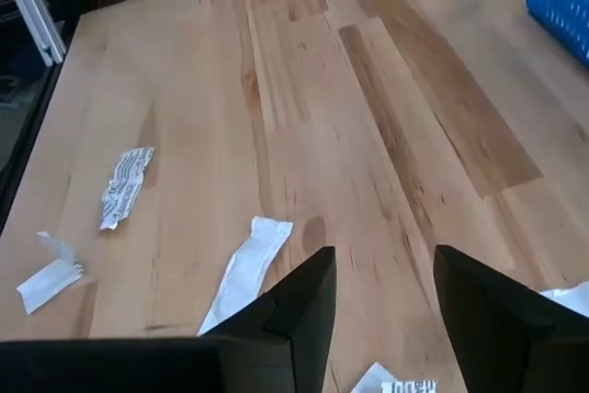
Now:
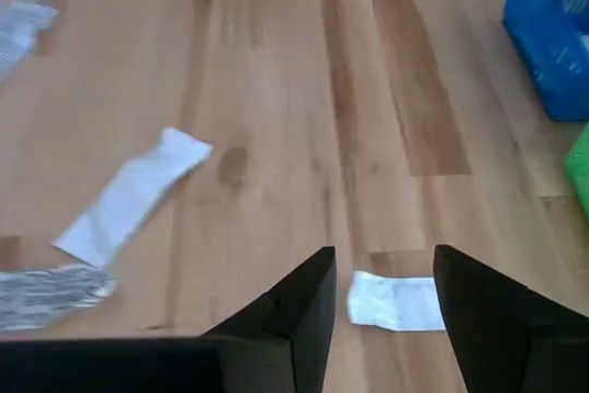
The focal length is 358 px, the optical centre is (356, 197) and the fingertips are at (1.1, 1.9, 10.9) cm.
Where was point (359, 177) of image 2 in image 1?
[430, 213]
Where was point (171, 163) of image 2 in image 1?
[264, 246]
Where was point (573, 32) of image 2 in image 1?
out of view
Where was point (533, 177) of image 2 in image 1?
out of view
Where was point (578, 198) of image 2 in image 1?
out of view
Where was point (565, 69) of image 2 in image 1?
out of view
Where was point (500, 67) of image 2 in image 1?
[541, 58]
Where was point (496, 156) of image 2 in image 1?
[565, 149]
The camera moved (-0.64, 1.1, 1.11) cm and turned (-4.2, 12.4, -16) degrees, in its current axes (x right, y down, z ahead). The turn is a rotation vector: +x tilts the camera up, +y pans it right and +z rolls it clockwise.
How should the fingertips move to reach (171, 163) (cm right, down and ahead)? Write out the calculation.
Same point in image 1: (264, 246)
Lens distortion: small
Without the rotation = (264, 246) rotated by (4.2, -12.4, 16) degrees = (169, 182)
Shift in y = 182 - 163 = 19 px
Pixels from centre = 182 - 197 = -15 px
Depth = (focal length * move down - pixels from centre * move ahead) / shift = (358 * 1.1 - (-15) * 1.11) / 19 = (393.8 - (-16.65)) / 19 = 410.45 / 19 = 21.6 cm
Right of the camera = (x - centre x) * depth / focal length = (171 - 356) * 21.6 / 358 = -11.2 cm
Down from the camera = (y - centre y) * depth / focal length = (163 - 197) * 21.6 / 358 = -2.1 cm
Offset = (right, down, depth) - fingertips = (-11.2, -2.1, 21.6) - (1.1, 1.9, 10.9) = (-12.3, -4.0, 10.7) cm
Between the fingers? no
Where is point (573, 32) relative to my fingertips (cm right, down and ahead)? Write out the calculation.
Same point in image 1: out of view, so can't triangulate
Estimated depth ~ 23.3 cm
Right of the camera ~ 14.3 cm
Down from the camera ~ -10.9 cm
Offset = (right, down, depth) - fingertips = (14.3, -10.9, 23.3) - (1.1, 1.9, 10.9) = (13.2, -12.8, 12.4) cm
Between the fingers? no
